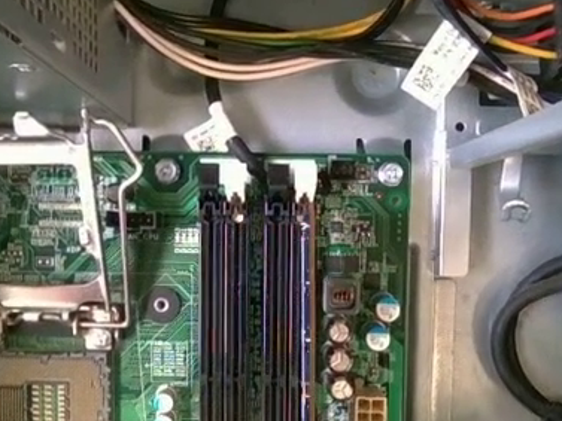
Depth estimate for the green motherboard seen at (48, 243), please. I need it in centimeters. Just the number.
18.9
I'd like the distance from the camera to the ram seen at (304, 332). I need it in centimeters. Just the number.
17.7
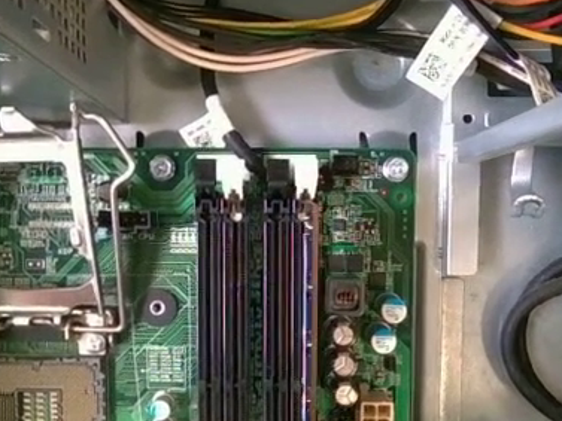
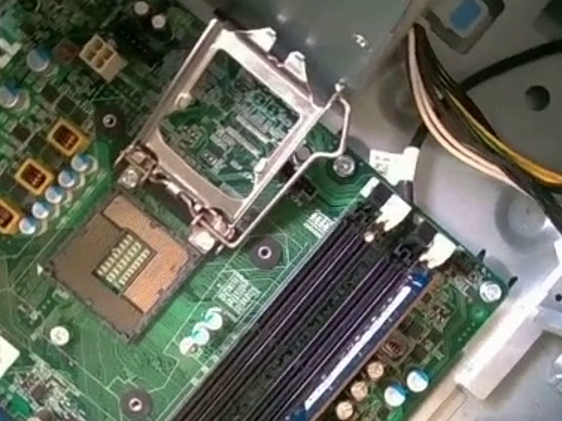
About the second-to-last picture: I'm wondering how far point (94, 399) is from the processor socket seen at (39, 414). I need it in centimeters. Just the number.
1.9
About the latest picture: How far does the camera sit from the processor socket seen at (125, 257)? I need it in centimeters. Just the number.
21.5
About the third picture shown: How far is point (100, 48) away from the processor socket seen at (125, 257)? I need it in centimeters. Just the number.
7.5
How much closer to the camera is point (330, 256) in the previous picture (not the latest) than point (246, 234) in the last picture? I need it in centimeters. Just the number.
2.8
